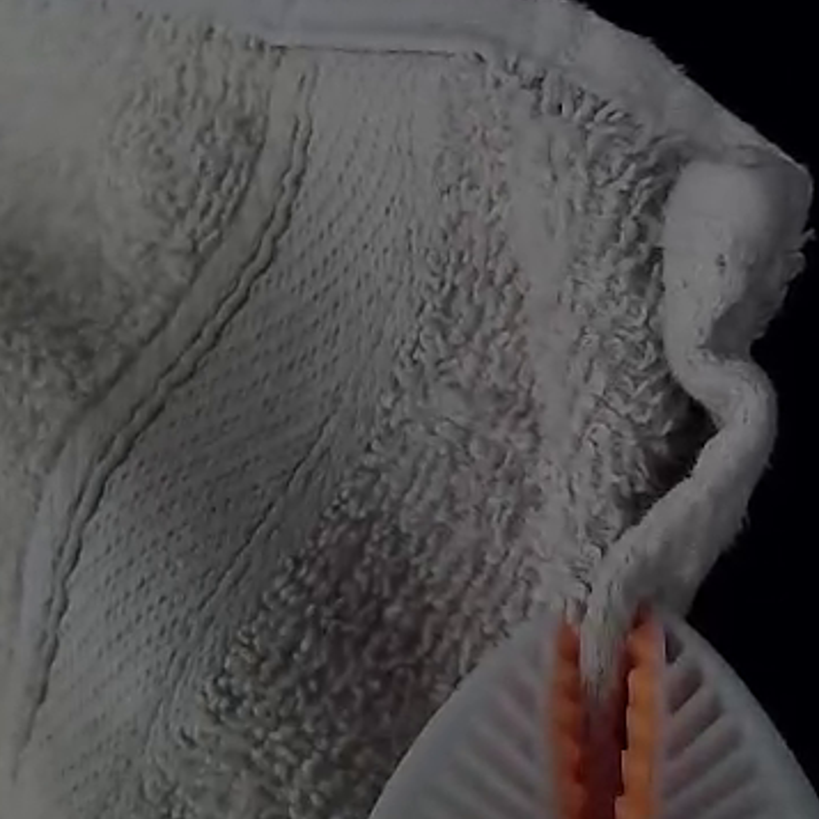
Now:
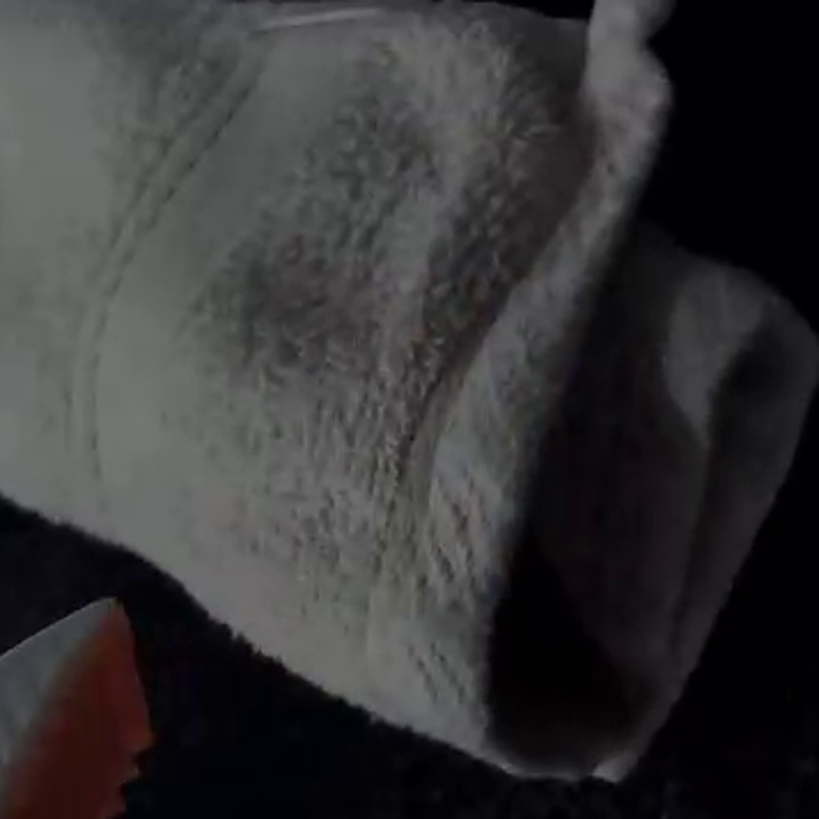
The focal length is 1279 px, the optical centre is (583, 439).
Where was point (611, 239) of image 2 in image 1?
moved
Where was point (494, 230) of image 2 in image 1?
moved
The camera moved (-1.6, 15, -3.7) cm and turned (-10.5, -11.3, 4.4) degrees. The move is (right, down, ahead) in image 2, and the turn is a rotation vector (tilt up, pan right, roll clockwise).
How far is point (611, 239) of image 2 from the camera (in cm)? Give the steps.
Same point in image 1: it moved, so can't triangulate
Estimated depth ≈ 14.0 cm
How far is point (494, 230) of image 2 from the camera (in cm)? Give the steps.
Same point in image 1: it moved, so can't triangulate
Estimated depth ≈ 14.5 cm
